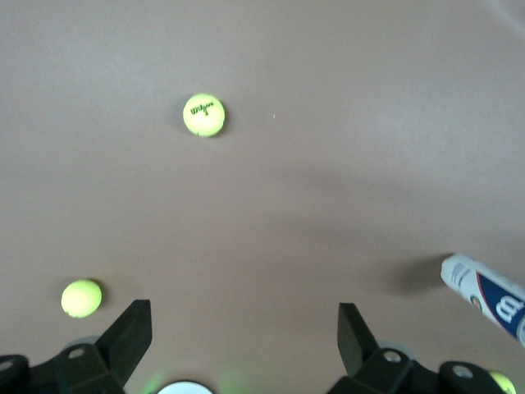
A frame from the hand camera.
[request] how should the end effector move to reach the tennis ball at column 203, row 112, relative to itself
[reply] 90 mm to the left, then 172 mm up, then 362 mm forward
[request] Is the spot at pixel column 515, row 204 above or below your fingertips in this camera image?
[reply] above
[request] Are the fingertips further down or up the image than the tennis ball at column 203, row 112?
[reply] down
